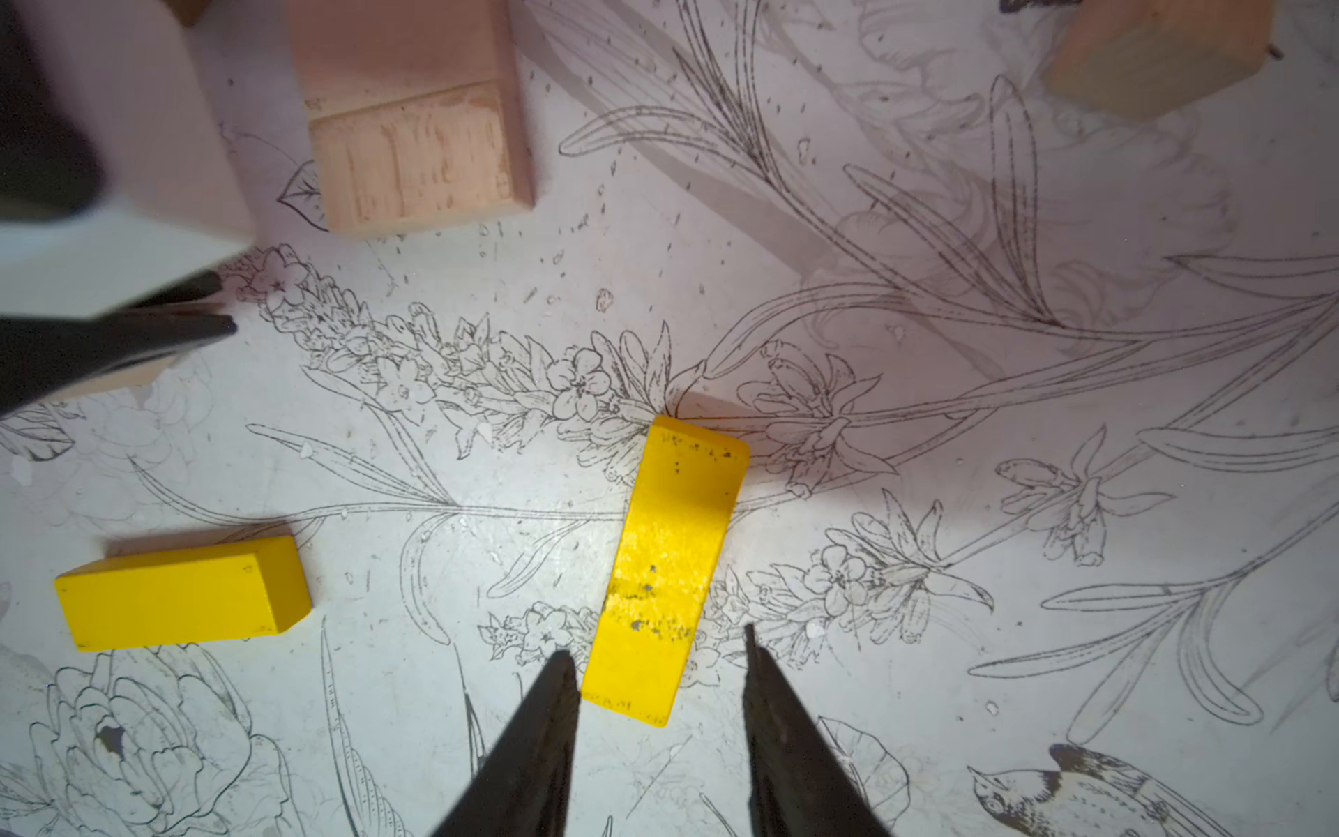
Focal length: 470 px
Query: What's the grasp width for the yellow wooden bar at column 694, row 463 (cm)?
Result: approximately 2.9cm
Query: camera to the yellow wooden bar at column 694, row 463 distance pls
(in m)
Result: approximately 0.136m
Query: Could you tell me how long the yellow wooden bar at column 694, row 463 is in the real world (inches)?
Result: approximately 3.6in
